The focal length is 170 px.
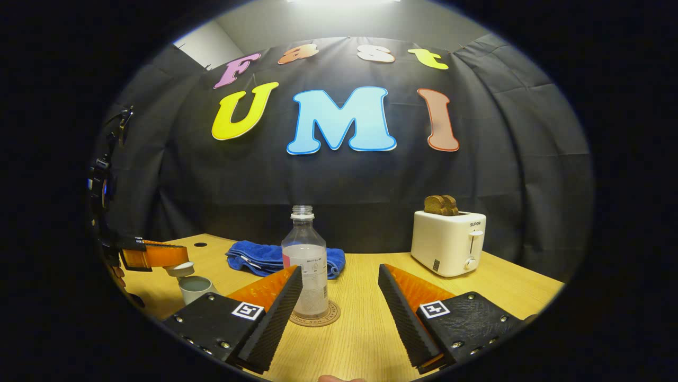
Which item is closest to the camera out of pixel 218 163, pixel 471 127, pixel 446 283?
pixel 446 283

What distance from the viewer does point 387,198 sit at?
19.58 inches

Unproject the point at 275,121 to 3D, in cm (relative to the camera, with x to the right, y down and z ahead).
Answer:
(-24.1, -31.1, 54.4)

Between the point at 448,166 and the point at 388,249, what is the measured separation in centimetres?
36.5

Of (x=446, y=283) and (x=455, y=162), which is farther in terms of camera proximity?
(x=455, y=162)

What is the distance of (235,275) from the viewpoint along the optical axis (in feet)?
0.995

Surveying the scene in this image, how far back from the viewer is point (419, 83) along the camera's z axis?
19.37 inches

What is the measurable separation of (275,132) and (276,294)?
0.595m

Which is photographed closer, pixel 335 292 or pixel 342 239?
pixel 335 292

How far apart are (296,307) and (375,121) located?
0.583 m

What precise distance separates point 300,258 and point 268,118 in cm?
60.2

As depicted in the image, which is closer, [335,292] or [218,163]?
[335,292]

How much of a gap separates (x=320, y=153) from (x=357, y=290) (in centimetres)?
44.3

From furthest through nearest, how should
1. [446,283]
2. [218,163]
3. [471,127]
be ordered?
[218,163] → [471,127] → [446,283]

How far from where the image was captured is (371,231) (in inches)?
19.94

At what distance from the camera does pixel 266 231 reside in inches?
21.52

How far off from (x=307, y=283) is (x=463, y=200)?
0.546 metres

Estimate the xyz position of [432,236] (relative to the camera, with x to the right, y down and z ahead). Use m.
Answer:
(0.215, 0.108, 0.346)

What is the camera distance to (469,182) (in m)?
0.463

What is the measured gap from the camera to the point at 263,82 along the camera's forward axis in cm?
56.6

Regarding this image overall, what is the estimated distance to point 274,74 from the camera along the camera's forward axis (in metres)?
0.568

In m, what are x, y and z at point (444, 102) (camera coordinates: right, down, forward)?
(0.407, -0.414, 0.478)

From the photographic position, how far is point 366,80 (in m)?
0.517
